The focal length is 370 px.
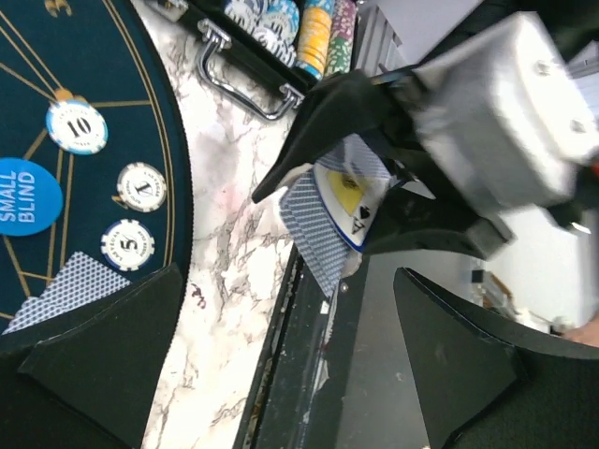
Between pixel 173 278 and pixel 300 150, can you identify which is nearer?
pixel 173 278

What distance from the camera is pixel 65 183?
25.8 centimetres

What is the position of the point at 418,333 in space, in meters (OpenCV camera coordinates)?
(0.038, 0.034, 0.120)

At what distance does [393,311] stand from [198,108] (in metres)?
0.406

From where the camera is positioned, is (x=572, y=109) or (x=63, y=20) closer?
(x=572, y=109)

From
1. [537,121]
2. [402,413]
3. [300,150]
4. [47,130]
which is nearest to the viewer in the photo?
[537,121]

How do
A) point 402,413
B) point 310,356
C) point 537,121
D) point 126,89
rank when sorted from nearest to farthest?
point 537,121 < point 126,89 < point 310,356 < point 402,413

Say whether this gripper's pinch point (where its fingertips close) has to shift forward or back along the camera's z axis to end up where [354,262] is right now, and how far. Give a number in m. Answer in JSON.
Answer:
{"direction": "forward", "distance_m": 0.071}

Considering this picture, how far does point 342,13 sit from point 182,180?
0.325 m

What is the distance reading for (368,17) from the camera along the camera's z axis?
60.9cm

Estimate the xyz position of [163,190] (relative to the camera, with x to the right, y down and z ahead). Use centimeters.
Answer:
(-11.8, -3.3, 31.0)

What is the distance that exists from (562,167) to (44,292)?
0.946ft

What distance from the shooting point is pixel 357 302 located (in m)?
0.501

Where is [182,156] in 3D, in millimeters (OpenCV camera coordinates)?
(-108, -65, 329)

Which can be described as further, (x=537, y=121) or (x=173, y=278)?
(x=173, y=278)

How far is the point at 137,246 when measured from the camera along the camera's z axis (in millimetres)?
288

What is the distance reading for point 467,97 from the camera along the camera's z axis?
11.0 centimetres

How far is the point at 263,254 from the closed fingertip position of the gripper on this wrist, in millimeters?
247

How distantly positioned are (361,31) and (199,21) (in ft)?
1.154

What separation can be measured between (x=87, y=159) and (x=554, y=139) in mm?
288

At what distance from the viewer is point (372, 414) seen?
499mm

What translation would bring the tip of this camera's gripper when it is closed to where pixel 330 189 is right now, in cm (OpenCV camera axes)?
(2.4, -4.2, 6.9)

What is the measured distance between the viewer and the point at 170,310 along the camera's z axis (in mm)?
139

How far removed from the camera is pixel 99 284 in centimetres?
26.7

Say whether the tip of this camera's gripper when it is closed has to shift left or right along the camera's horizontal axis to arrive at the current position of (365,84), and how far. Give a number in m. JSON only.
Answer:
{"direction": "right", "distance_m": 0.031}

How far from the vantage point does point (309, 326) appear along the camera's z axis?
434mm
